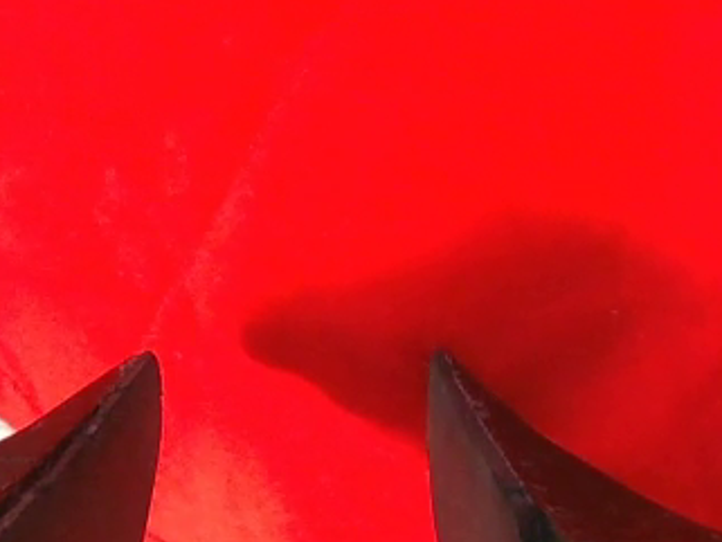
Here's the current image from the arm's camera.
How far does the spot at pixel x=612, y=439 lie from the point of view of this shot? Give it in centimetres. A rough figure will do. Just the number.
14
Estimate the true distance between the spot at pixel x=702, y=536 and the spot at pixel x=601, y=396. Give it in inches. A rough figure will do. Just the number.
3
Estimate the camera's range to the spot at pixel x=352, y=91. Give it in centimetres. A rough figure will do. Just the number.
14
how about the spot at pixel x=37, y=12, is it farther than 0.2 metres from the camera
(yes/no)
No.
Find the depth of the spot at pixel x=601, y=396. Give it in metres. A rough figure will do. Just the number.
0.14
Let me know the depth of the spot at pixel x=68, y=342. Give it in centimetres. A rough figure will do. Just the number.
19
